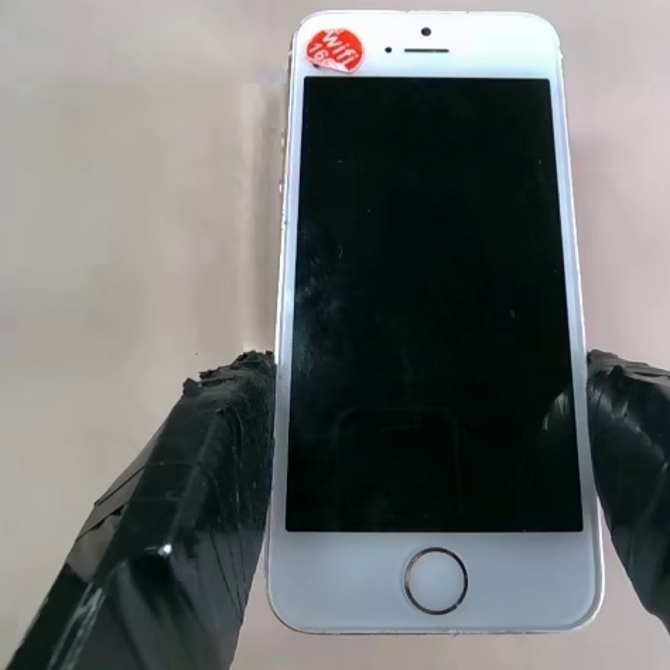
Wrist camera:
- What's nearer the camera in this picture, the home button or the red sticker?
a) the home button b) the red sticker
- a) the home button
- Find the distance between the white smartphone and the camera.
a) 35.5 inches b) 16.5 inches c) 3.6 inches d) 7.7 inches
- c) 3.6 inches
- How wide is the red sticker from the gripper's point of view?
- 0.4 inches
- Estimate the real-world distance between the red sticker near (337,50) and the home button near (437,573).
a) 1.8 inches b) 8.4 inches c) 3.9 inches
- c) 3.9 inches
